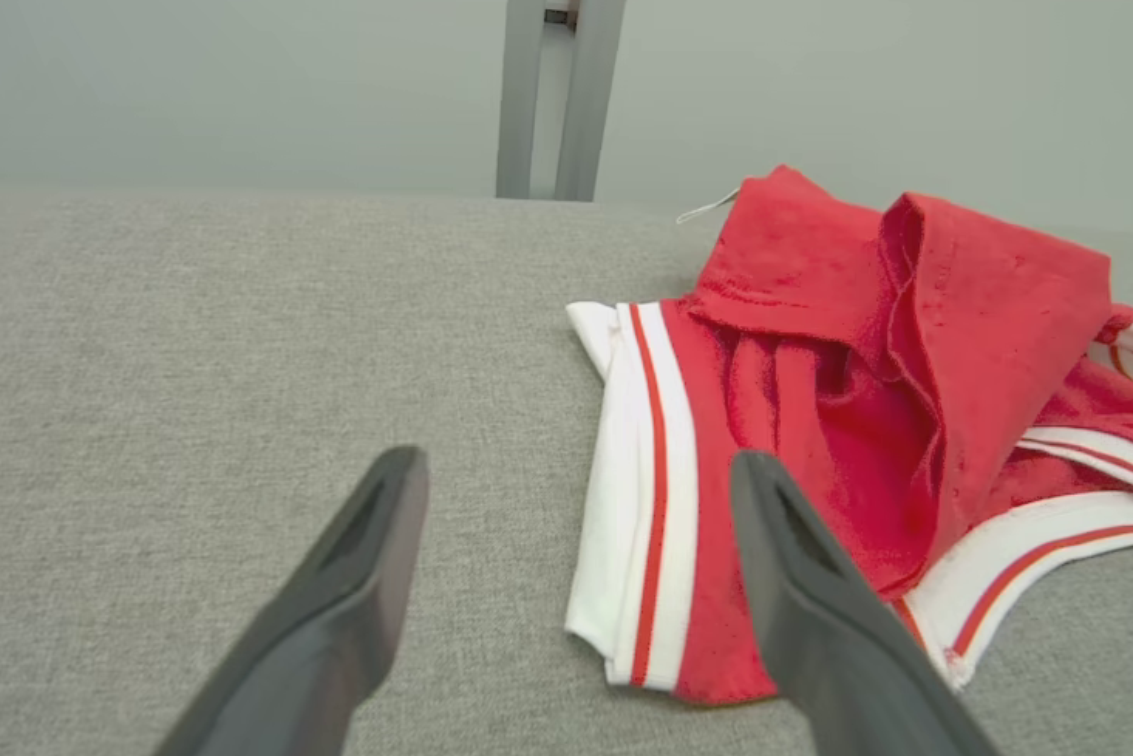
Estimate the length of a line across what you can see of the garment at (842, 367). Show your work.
Real size ~ 17.4 cm
Edge pixels: (753, 180), (979, 653)
Apparent size = sqrt((979 - 753)**2 + (653 - 180)**2) = 524 px
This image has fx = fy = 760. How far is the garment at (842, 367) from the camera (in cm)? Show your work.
Depth = focal length * real size / apparent size = 760 * 17.4 / 524 = 25.2 cm
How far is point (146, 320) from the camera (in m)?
0.267
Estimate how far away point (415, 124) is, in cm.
66.5
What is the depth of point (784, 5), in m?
0.666
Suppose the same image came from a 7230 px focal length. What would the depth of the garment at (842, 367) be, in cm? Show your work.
Depth = focal length * real size / apparent size = 7230 * 17.4 / 524 = 240.1 cm
